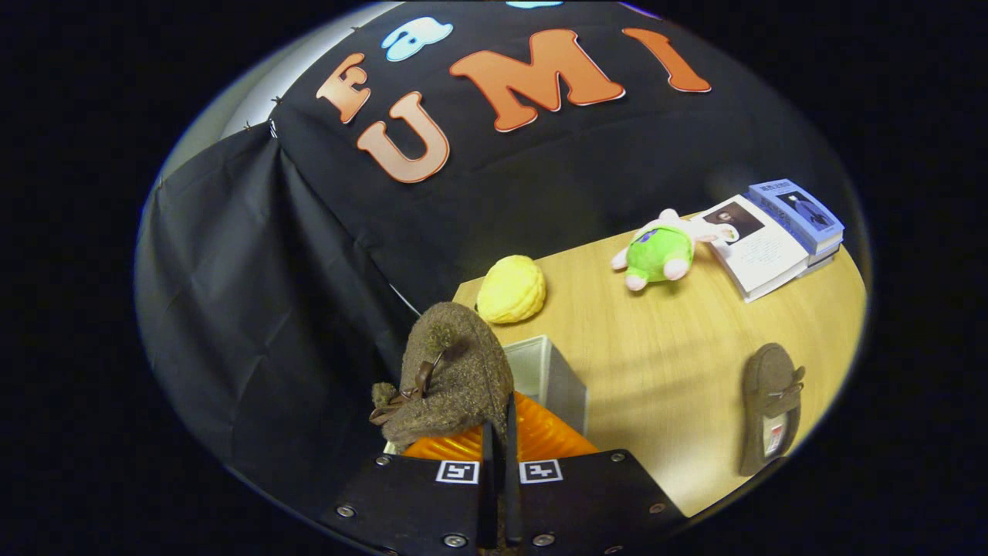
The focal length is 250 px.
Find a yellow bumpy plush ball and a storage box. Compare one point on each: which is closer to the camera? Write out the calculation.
Yellow bumpy plush ball: pixel (510, 289), depth ≈ 49.9 cm
Storage box: pixel (553, 374), depth ≈ 23.2 cm
Comparison: 23.2 < 49.9
Closer to the camera: storage box
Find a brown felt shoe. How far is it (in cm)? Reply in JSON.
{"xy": [456, 378], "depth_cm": 12.6}
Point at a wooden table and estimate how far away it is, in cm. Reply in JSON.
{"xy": [672, 363], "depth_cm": 29.5}
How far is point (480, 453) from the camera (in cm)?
8.0
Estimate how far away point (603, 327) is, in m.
0.422
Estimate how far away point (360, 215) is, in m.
0.769
